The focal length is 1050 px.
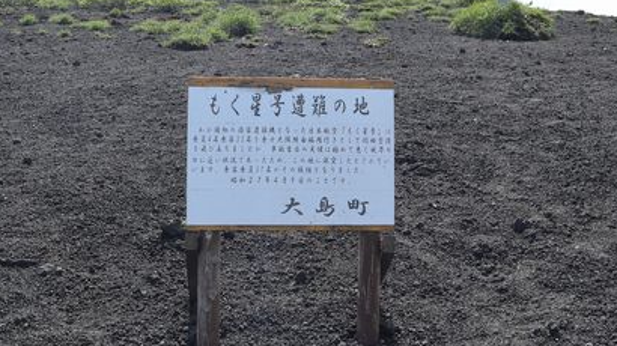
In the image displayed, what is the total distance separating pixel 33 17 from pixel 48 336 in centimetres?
895

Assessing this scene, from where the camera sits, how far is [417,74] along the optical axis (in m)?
11.0

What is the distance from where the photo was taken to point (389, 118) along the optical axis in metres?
6.10

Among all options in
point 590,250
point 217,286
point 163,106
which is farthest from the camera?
point 163,106

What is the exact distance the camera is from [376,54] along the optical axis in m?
11.9

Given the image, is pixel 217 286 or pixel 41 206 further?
pixel 41 206

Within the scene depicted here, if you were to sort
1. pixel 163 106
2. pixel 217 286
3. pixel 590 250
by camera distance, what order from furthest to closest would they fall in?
pixel 163 106 → pixel 590 250 → pixel 217 286

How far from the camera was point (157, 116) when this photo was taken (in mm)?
9438

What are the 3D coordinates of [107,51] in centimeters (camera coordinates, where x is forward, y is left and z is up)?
(1217, 233, 141)

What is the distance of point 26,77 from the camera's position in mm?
10782

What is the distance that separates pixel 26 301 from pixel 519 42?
27.7ft

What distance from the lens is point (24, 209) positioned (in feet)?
24.6

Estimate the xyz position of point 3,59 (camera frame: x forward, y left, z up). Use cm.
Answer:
(1163, 339, 126)

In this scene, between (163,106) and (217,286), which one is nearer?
(217,286)

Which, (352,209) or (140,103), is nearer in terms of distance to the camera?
(352,209)

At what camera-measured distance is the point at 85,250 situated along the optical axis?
697 centimetres

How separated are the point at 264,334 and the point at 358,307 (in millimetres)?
584

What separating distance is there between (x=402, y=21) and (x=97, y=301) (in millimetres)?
9386

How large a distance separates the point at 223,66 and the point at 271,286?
479 centimetres

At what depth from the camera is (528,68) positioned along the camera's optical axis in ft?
37.5

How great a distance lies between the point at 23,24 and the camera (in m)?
13.9

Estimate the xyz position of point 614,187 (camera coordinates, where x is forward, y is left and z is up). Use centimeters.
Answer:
(803, -234, -11)

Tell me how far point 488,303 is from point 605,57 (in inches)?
251
